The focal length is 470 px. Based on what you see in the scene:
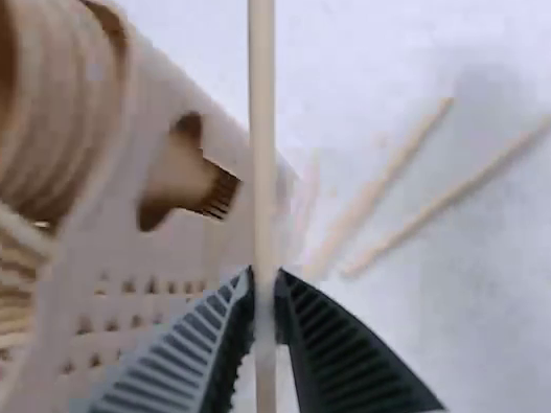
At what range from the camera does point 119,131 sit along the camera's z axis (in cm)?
13.9

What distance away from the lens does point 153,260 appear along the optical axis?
18.7 centimetres

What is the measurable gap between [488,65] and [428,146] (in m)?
0.058

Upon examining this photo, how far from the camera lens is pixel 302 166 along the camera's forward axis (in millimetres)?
297

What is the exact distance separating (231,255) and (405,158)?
11.7 centimetres

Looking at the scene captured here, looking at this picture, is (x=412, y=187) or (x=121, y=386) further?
(x=412, y=187)

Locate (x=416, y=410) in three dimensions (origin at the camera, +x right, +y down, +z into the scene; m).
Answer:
(0.025, 0.035, 0.083)

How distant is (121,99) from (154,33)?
236 mm

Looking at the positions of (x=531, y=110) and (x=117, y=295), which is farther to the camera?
(x=531, y=110)

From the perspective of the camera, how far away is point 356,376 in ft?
0.301

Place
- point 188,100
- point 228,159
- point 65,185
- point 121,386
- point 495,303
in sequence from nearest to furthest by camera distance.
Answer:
point 121,386
point 65,185
point 188,100
point 228,159
point 495,303

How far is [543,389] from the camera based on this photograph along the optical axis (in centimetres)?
23.4

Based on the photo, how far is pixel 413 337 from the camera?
0.258 meters

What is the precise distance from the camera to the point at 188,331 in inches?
4.09

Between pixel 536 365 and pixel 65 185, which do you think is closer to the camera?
pixel 65 185

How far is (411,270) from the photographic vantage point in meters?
0.265

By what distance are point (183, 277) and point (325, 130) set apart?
0.136 m

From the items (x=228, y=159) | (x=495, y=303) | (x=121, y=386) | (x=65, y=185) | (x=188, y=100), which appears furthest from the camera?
(x=495, y=303)

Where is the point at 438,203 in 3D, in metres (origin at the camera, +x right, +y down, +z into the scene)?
(0.093, -0.002, 0.267)

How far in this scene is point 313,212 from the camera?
29.0 centimetres

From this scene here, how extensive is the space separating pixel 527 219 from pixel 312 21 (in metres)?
0.180

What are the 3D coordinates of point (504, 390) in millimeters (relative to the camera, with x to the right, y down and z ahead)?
(116, 93, 239)

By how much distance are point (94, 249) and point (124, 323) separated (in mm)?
47
